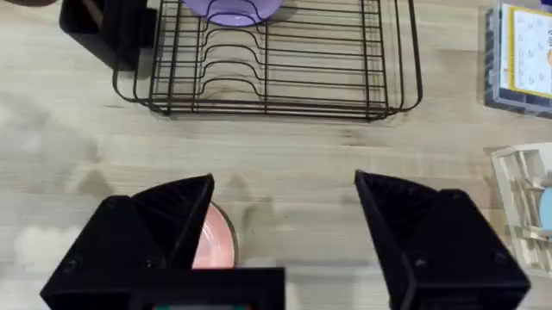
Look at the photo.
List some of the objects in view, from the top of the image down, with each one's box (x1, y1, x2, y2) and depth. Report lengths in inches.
- black wire dish rack: [113, 0, 423, 121]; 20.7 in
- pink plate: [192, 203, 235, 269]; 17.4 in

